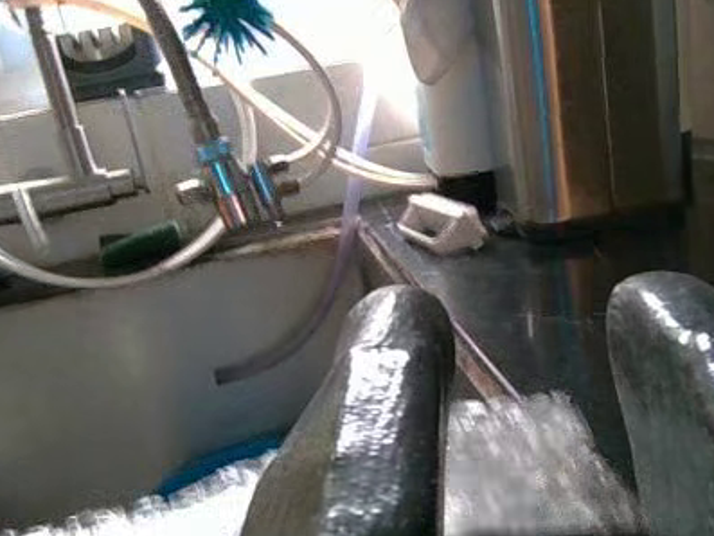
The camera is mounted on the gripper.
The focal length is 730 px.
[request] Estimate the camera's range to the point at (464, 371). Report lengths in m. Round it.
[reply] 0.30
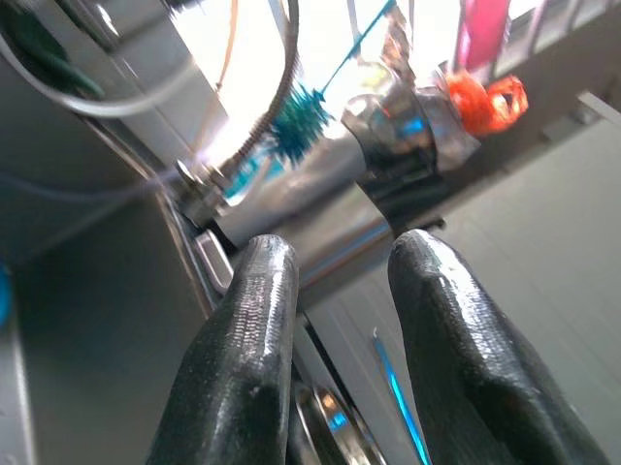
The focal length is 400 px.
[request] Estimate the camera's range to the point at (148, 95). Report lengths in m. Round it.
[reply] 0.44
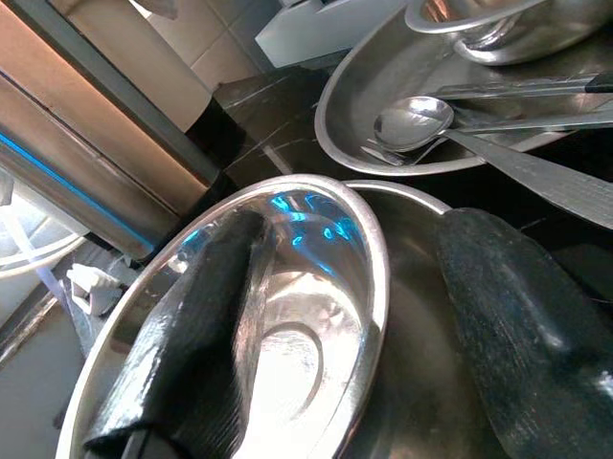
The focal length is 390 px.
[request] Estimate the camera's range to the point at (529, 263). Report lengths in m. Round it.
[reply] 0.07
